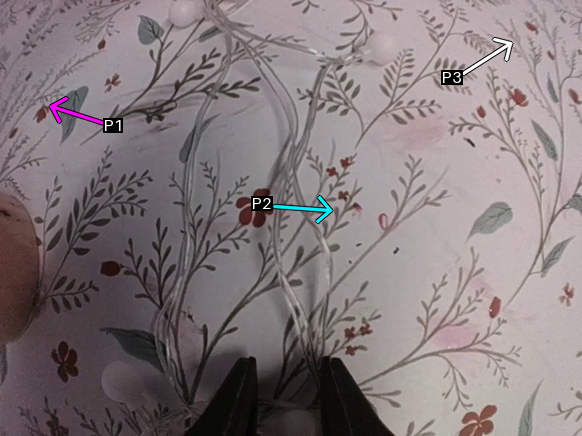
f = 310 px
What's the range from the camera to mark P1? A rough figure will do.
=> 13 centimeters
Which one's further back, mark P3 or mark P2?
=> mark P3
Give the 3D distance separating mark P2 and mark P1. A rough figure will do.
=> 16 centimeters
